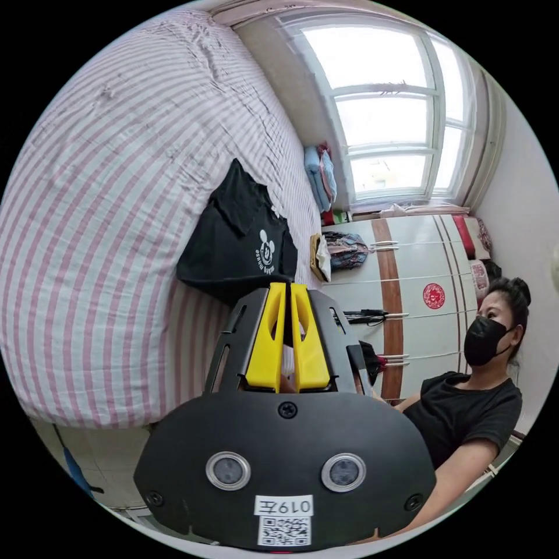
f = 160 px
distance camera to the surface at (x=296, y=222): 103 cm.
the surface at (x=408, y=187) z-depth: 212 cm.
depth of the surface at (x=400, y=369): 151 cm.
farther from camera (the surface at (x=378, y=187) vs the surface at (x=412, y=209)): The surface at (x=378, y=187).
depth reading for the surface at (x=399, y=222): 202 cm.
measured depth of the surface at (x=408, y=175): 189 cm.
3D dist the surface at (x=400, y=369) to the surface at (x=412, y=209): 244 cm.
